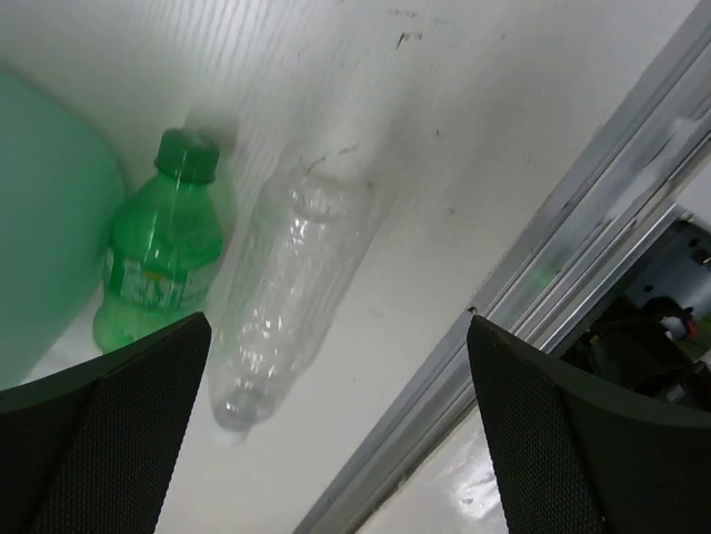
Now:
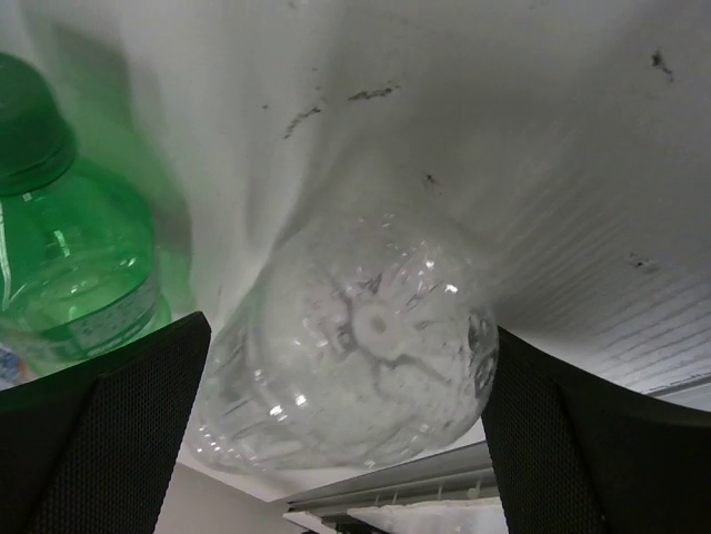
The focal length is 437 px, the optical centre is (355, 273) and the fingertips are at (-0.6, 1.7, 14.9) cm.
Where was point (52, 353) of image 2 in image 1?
[169, 296]
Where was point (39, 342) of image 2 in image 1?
[169, 281]
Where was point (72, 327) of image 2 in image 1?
[188, 275]
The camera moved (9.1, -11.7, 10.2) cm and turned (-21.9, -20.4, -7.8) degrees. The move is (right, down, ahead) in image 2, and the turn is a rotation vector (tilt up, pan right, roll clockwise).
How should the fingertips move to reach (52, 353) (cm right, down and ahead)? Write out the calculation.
In image 1: (169, 296)
Lens distortion: small
Corrected for the turn = (169, 296) rotated by (21.9, 20.4, 7.8) degrees = (340, 112)
Parallax in x = 340 − 52 = 288 px
Pixels from centre = 340 − 355 = -15 px
Depth = (focal length × move right − pixels from centre × move ahead) / parallax = (437 × 9.1 − (-15) × 10.2) / 288 = (3976.7 − (-153)) / 288 = 4129.7 / 288 = 14.3 cm
Right of the camera ≈ -10.1 cm
Down from the camera ≈ 2.6 cm
From the fingertips = (right, down, depth) − fingertips = (-10.1, 2.6, 14.3) − (-0.6, 1.7, 14.9) = (-9.5, 0.9, -0.6) cm
Between the fingers? no
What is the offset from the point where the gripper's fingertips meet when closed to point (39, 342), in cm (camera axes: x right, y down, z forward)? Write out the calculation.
In image 1: (169, 281)
Lens distortion: small
Corrected for the turn = (169, 281) rotated by (21.9, 20.4, 7.8) degrees = (341, 97)
Parallax in x = 341 − 39 = 302 px
Pixels from centre = 341 − 355 = -14 px
Depth = (focal length × move right − pixels from centre × move ahead) / parallax = (437 × 9.1 − (-14) × 10.2) / 302 = (3976.7 − (-142.8)) / 302 = 4119.5 / 302 = 13.6 cm
Right of the camera ≈ -10.0 cm
Down from the camera ≈ 2.2 cm
From the fingertips = (right, down, depth) − fingertips = (-10.0, 2.2, 13.6) − (-0.6, 1.7, 14.9) = (-9.4, 0.5, -1.3) cm
Between the fingers? no
